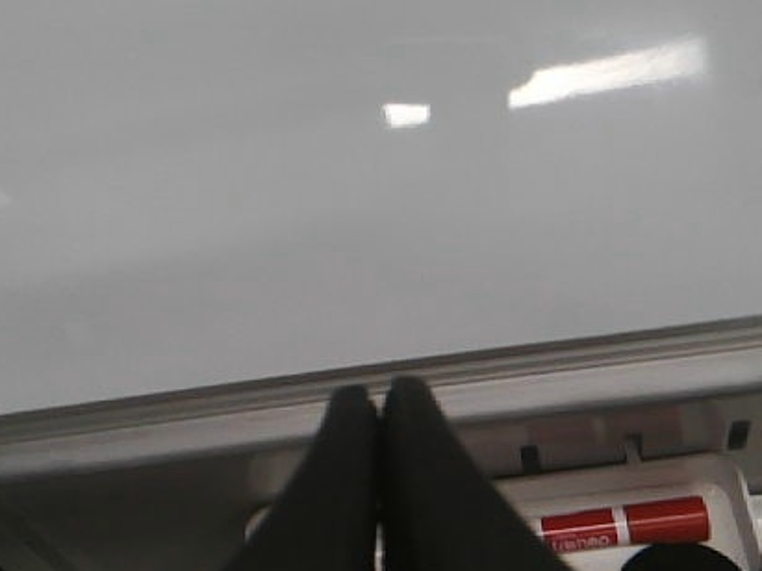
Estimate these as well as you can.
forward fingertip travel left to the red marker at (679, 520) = 19.1 cm
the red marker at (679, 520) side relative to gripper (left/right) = right
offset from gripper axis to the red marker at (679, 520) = 11.8 cm right, then 17.1 cm down
